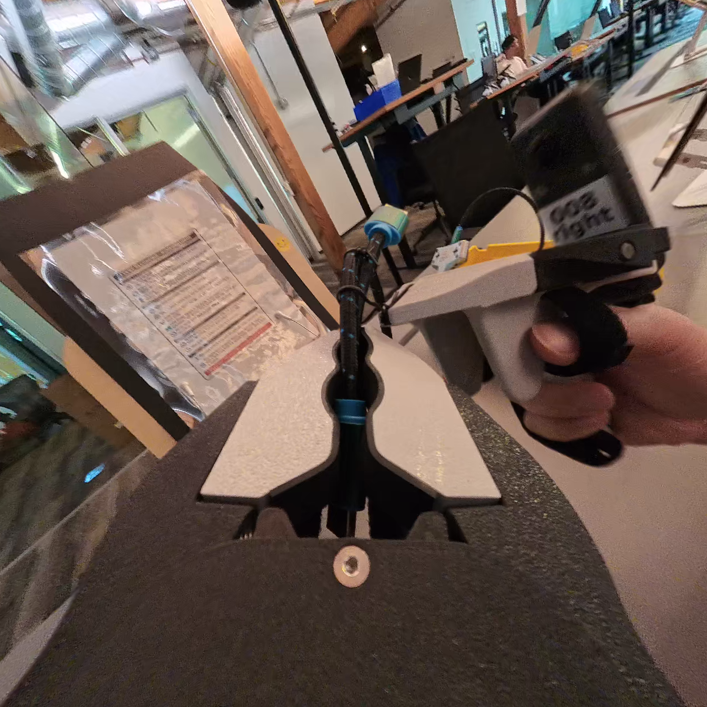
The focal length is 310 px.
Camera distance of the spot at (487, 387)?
It's 46.1 cm away.

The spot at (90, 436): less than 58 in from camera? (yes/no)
no

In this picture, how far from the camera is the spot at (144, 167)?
The depth is 45.8 cm.

